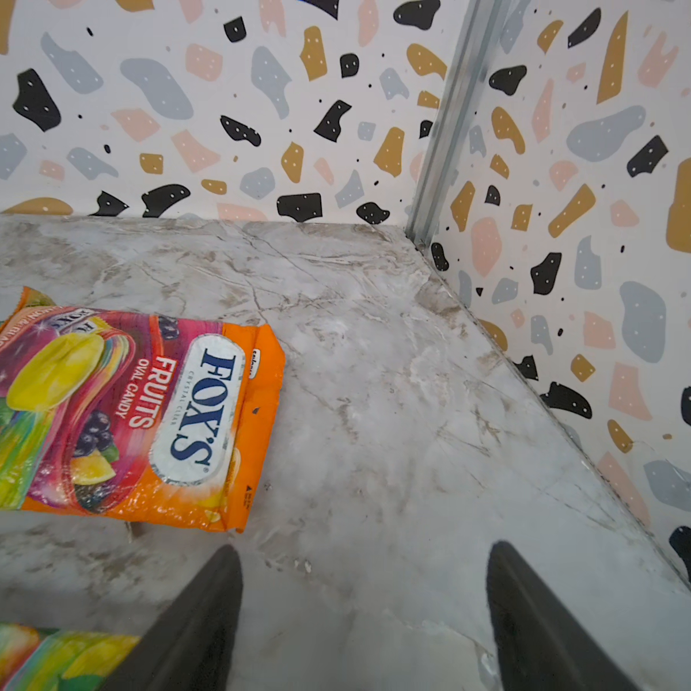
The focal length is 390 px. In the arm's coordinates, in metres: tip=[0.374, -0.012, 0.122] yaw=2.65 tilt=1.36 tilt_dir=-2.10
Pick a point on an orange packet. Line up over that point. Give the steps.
Orange packet: at (90, 413)
Spot straight below the gripper: (311, 684)
Error right in the picture ≈ -0.123 m
Error up in the picture ≈ 0.088 m
Picture right, in the arm's axes = (cos(yaw), sin(yaw)) = (cos(2.65), sin(2.65)) = (-0.882, 0.472)
Picture up, in the arm's axes = (-sin(yaw), cos(yaw)) = (-0.472, -0.882)
Move = error right × picture right + error up × picture up = -0.123 × (-0.882, 0.472) + 0.088 × (-0.472, -0.882) = (0.067, -0.136) m
New position = tip + move = (0.374, -0.012) + (0.067, -0.136) = (0.441, -0.148) m
Length of the move = √(0.067² + (-0.136)²) = 0.152 m
Lined up already (within 0.02 m)? 0.152 ≥ 0.02, so no
